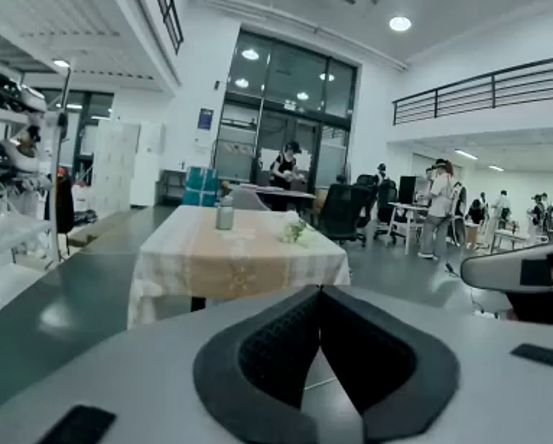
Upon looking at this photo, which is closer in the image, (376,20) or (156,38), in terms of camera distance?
(156,38)

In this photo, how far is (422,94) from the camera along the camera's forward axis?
4273 millimetres

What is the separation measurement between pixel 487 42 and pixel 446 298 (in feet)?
18.21

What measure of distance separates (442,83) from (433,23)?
169.3 cm

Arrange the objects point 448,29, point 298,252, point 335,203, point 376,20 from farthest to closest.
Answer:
point 376,20 > point 448,29 > point 335,203 > point 298,252

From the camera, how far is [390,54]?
4.67 m

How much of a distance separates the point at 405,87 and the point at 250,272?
7.02 metres

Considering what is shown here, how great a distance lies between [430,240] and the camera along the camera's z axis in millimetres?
2827

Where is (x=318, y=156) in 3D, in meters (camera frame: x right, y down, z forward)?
(1.107, -1.745, 5.603)

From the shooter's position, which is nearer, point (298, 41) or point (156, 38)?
point (156, 38)

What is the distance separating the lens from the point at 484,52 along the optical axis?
2.50 m

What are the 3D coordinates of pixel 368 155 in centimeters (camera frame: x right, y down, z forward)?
(259.3, -184.4, 556.3)

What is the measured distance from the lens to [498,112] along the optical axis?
2.53 m

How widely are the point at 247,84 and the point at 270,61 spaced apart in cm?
93.0

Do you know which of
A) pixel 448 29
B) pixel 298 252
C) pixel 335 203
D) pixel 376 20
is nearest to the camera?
pixel 298 252

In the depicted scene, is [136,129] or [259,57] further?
[259,57]

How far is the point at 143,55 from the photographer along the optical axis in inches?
94.53

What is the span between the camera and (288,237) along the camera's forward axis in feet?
2.87

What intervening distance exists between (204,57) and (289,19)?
7.521 ft

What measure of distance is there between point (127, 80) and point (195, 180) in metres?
2.83

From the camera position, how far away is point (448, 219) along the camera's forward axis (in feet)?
8.37

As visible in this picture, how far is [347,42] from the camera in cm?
444.8

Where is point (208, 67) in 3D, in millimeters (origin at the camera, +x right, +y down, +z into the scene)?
(-1692, -3410, 4187)
